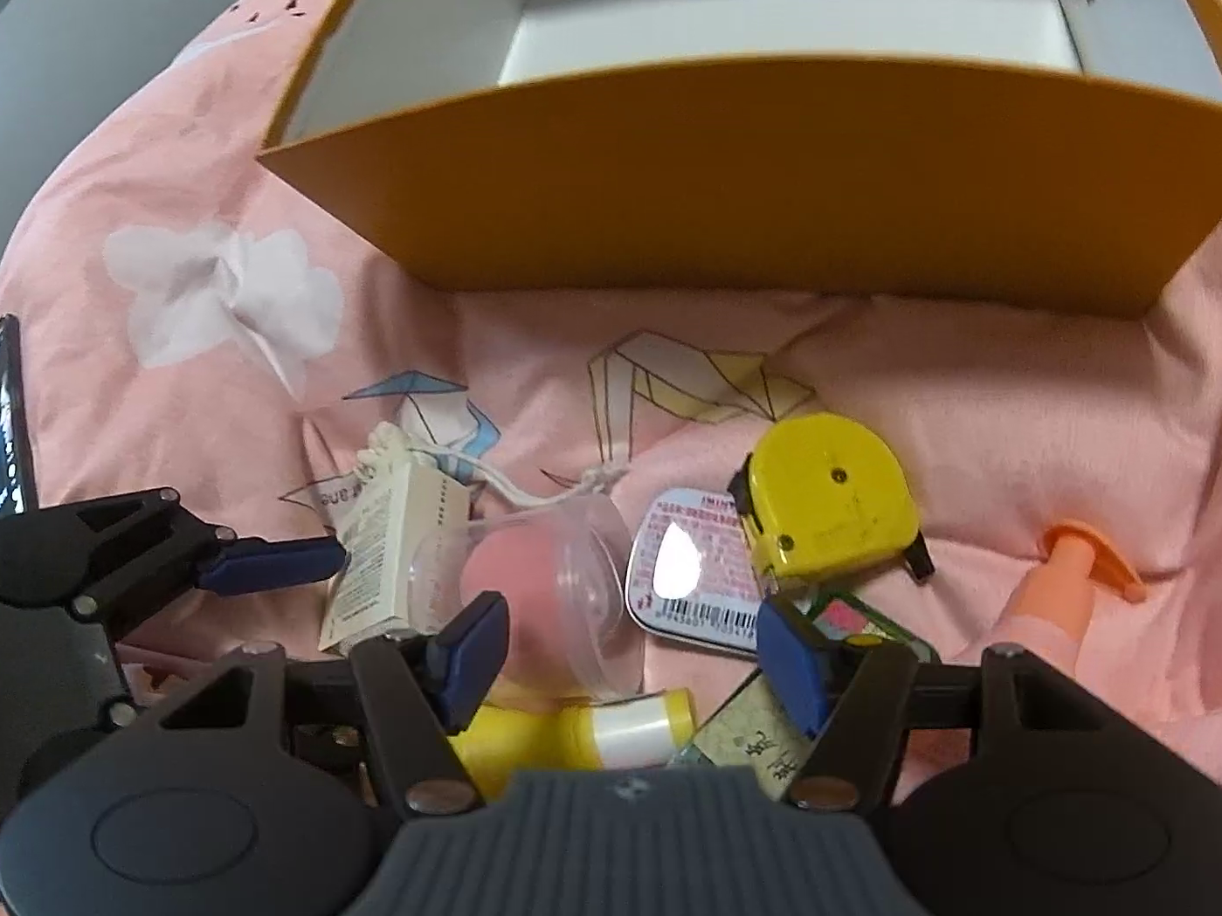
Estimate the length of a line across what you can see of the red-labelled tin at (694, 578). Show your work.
Actual span ≈ 5.0 cm
Edge pixels: (687, 641), (706, 491)
Span in pixels = √((706 - 687)² + (641 - 491)²) = 151 px
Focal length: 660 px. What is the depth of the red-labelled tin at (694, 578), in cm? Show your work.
Distance from the camera = focal length · actual span / span in pixels = 660 · 5.0 / 151 = 21.9 cm
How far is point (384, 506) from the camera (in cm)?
22.4
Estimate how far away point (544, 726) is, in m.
0.188
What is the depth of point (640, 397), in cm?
23.4
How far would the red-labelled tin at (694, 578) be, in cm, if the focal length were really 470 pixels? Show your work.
Distance from the camera = focal length · actual span / span in pixels = 470 · 5.0 / 151 = 15.6 cm
